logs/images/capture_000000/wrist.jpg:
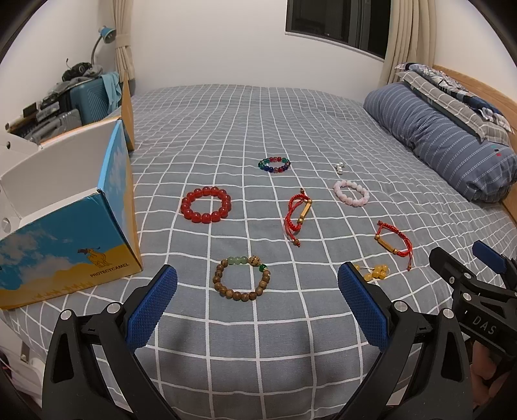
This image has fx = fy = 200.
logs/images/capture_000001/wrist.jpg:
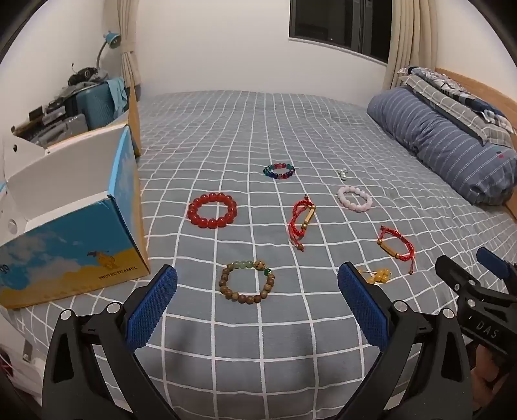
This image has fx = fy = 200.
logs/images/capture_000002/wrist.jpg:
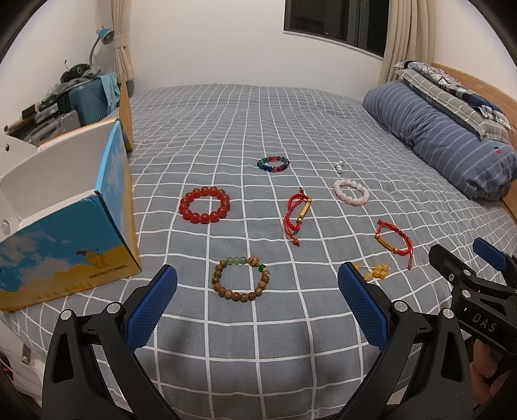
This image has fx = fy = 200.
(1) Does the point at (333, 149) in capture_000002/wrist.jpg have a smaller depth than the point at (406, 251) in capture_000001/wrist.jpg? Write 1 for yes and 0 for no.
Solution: 0
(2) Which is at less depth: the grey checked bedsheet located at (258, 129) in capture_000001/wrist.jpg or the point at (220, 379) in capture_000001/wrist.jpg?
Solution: the point at (220, 379) in capture_000001/wrist.jpg
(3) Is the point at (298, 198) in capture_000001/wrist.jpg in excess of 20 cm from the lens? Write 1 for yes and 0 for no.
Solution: 1
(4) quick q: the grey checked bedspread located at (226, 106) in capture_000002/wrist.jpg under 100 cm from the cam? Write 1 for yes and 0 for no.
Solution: 1
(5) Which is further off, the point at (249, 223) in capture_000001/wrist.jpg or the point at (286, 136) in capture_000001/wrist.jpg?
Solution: the point at (286, 136) in capture_000001/wrist.jpg
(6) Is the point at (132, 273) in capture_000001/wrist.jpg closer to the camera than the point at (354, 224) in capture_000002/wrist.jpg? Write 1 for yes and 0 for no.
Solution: 1
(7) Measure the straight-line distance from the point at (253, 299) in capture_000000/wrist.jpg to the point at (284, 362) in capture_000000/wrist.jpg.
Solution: 7.1 cm
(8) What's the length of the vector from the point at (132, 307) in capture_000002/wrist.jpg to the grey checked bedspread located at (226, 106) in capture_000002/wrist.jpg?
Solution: 89.3 cm
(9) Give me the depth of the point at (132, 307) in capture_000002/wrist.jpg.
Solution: 6.5 cm
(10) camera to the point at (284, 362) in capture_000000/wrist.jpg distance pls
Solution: 13.5 cm
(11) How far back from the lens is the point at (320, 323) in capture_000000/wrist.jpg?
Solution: 16.2 cm
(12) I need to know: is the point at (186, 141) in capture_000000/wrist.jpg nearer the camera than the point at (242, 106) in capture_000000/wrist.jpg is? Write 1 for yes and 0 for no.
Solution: 1
